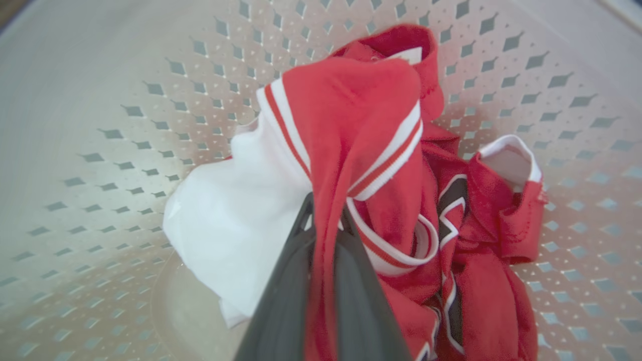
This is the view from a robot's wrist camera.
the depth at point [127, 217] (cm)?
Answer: about 13.5 cm
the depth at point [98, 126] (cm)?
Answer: about 9.3 cm
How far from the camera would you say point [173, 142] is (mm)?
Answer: about 131 mm
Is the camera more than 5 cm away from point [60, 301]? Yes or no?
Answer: yes
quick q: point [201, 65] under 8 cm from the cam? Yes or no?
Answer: no
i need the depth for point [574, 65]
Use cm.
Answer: about 9.3 cm
